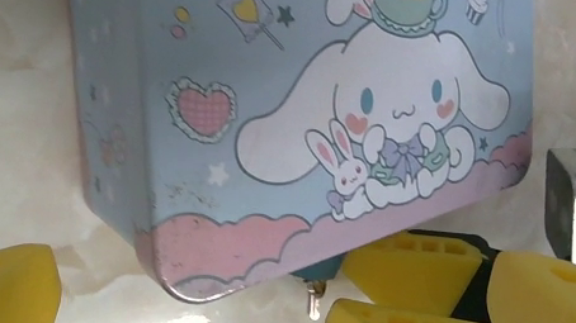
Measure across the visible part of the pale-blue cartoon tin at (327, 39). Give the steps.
True size ≈ 18.1 cm
Edge pixels: (72, 45), (531, 36)
Apparent size = √((531 − 72)² + (45 − 36)²) = 459 px
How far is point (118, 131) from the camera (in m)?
0.137
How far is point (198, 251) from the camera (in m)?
0.125
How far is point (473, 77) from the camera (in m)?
0.187
